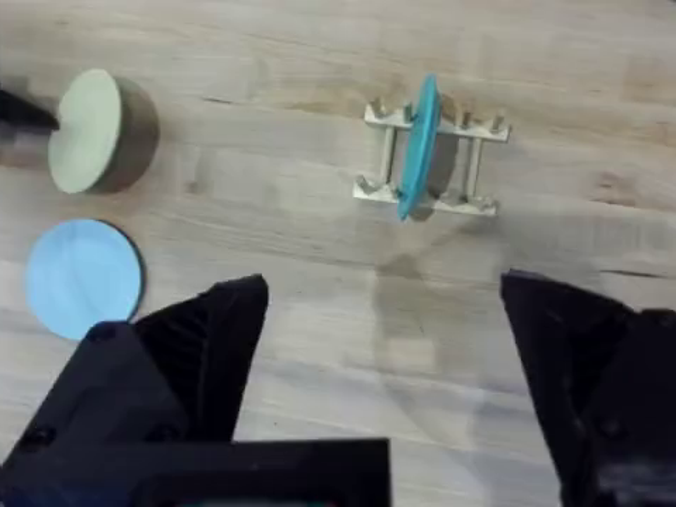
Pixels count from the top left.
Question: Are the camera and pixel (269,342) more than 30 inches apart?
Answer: no

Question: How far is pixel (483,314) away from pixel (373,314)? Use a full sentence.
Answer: Pixel (373,314) lies at a distance from pixel (483,314) of about 3.9 inches.

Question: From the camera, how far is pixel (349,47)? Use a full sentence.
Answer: Pixel (349,47) sits 18.6 inches from the camera.

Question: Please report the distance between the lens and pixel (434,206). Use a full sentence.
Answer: From the look of it, pixel (434,206) is 17.5 inches from the camera.

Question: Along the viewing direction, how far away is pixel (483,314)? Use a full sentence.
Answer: Pixel (483,314) has a depth from the camera of 17.8 inches.

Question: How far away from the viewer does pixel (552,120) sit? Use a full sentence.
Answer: The camera's distance to pixel (552,120) comes out to 17.4 inches.

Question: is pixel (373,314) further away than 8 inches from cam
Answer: yes

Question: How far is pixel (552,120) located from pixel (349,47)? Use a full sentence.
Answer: Between pixel (552,120) and pixel (349,47), the distance is 7.7 inches.

